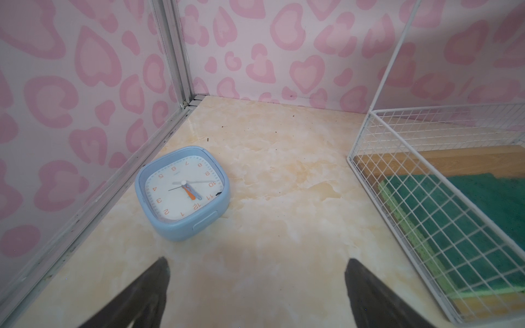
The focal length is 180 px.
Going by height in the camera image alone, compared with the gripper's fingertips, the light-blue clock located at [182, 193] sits higher.
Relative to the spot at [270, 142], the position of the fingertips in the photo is lower.
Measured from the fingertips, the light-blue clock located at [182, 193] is 13 cm away.
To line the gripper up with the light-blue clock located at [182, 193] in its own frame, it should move 8 cm to the left and 3 cm down.
